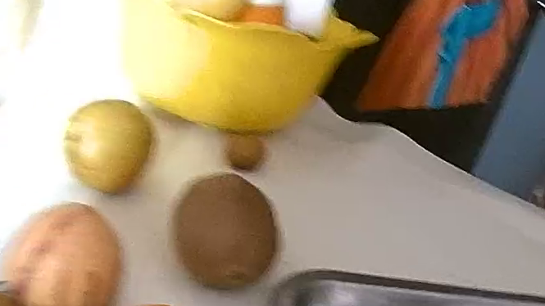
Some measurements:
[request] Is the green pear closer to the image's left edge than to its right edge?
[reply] Yes
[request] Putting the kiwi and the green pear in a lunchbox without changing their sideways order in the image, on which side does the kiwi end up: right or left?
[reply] Right
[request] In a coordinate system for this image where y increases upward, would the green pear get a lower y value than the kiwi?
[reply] No
